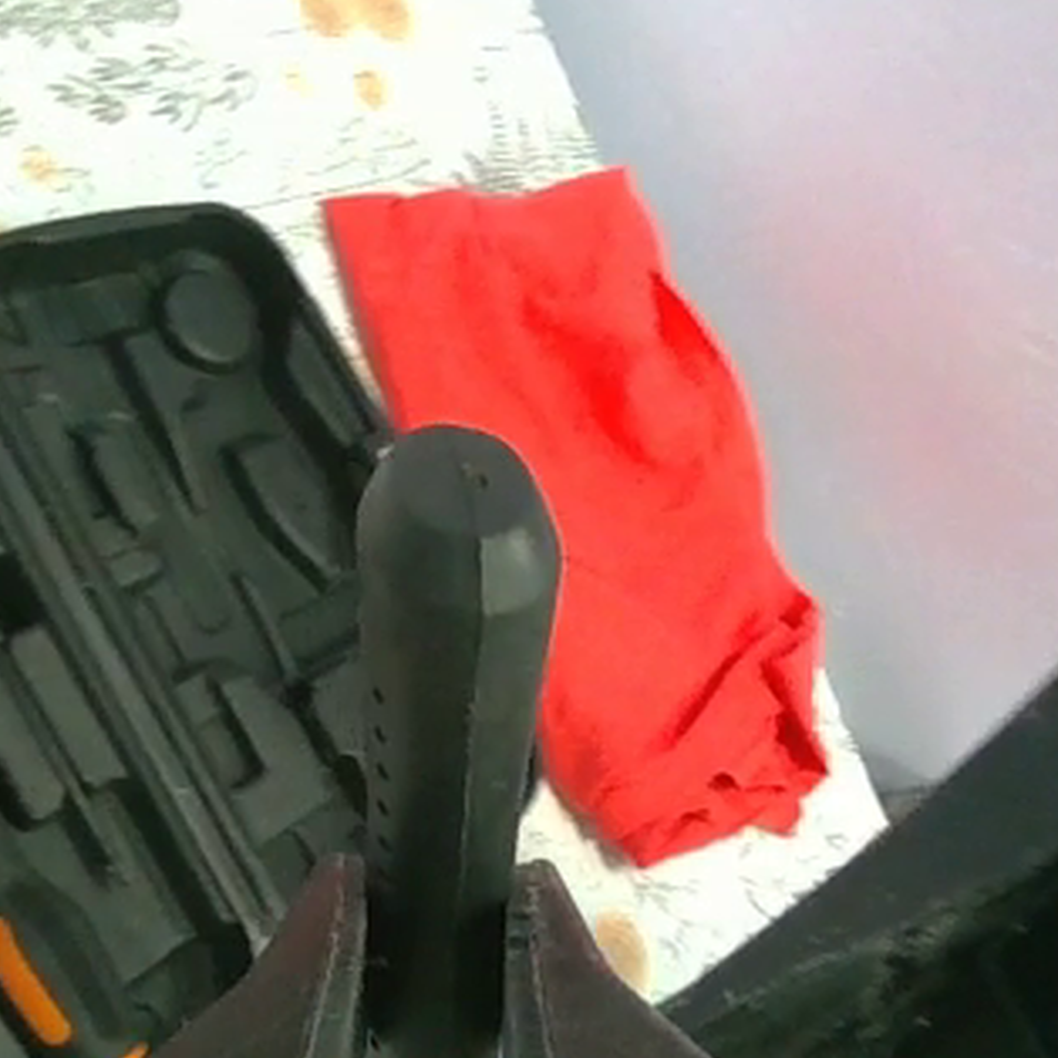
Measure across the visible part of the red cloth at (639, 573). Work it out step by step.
Physical span: about 30.4 cm
Edges: (476, 194), (747, 822)
Apparent span = sqrt((747 - 476)^2 + (822 - 194)^2) = 684 px
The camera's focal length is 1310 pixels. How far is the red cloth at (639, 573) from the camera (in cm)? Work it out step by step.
Distance from the camera = focal length * physical span / apparent span = 1310 * 30.4 / 684 = 58.2 cm
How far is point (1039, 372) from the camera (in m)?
0.645
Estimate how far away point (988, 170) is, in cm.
62.6
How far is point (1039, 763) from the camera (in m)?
0.186
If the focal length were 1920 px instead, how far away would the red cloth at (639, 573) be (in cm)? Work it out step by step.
Distance from the camera = focal length * physical span / apparent span = 1920 * 30.4 / 684 = 85.3 cm
